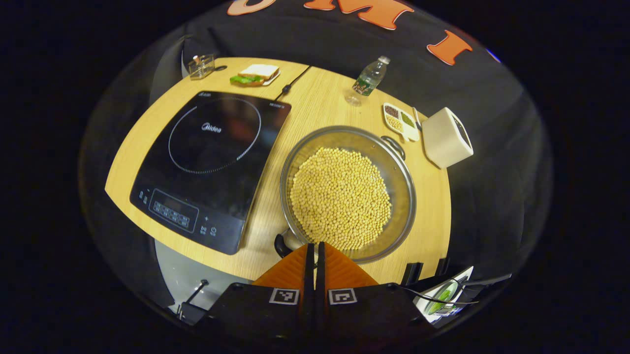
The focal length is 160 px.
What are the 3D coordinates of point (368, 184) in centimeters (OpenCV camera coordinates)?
(10.1, 1.3, 27.9)

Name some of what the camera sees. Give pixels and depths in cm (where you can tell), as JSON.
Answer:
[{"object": "pot", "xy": [348, 193]}, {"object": "induction cooktop", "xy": [211, 167], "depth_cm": 18.5}]

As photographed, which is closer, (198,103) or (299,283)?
(299,283)

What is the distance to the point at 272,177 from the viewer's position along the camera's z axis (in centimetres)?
24.1

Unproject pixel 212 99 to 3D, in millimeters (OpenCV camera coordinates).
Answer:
(-199, -175, 218)

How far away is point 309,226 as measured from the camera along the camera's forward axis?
0.22m

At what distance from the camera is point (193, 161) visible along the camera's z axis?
0.18 meters

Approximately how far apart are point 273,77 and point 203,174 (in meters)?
0.33

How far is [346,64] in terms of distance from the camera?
449 millimetres

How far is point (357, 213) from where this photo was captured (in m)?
0.25

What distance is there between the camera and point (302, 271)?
8.5 centimetres

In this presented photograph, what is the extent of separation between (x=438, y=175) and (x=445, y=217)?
0.511 ft

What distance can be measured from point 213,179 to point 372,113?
41.3 cm

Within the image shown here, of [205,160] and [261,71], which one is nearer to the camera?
[205,160]

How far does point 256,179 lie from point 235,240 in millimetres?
97

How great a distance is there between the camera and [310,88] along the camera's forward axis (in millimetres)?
351

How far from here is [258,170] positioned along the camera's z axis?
206mm

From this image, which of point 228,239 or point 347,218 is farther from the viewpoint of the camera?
point 347,218
